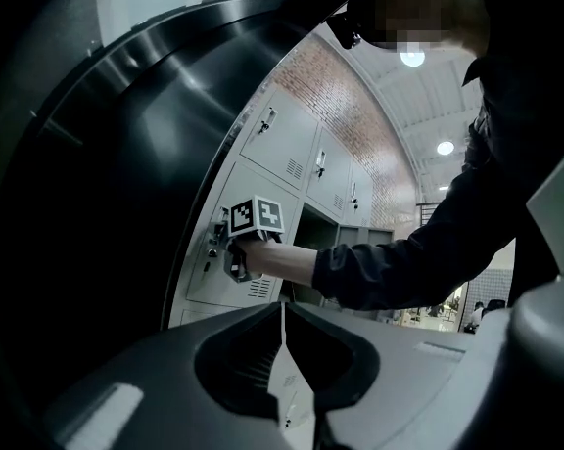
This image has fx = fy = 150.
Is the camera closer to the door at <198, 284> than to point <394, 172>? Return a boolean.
True

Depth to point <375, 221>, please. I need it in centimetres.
190.3 centimetres

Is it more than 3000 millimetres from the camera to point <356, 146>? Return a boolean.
False

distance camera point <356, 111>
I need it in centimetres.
189.4 centimetres

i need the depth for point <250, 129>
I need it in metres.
0.449 metres

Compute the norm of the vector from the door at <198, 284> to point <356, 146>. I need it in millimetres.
2234 millimetres

